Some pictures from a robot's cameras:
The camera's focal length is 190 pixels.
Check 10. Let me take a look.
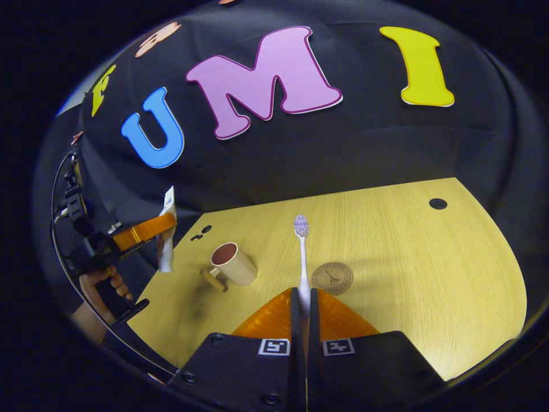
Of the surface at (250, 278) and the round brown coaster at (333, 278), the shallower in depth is the round brown coaster at (333, 278).
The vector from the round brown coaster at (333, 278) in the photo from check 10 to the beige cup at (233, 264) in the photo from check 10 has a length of 21.5 cm.
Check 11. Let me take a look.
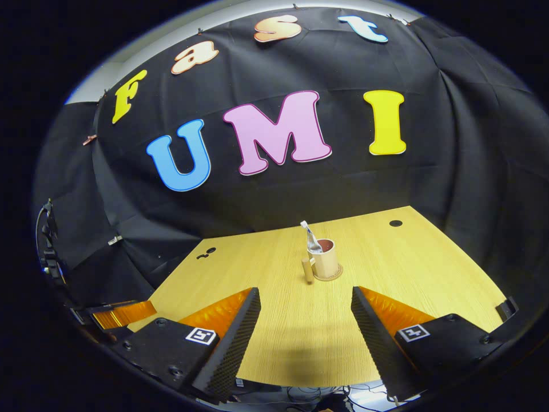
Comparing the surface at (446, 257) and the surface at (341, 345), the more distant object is the surface at (446, 257).
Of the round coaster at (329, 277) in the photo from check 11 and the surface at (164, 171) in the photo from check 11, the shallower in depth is the round coaster at (329, 277) in the photo from check 11.
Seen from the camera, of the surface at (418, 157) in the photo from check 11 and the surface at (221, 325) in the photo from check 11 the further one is the surface at (418, 157) in the photo from check 11.
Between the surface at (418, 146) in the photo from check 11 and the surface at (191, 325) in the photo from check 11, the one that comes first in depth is the surface at (191, 325) in the photo from check 11.
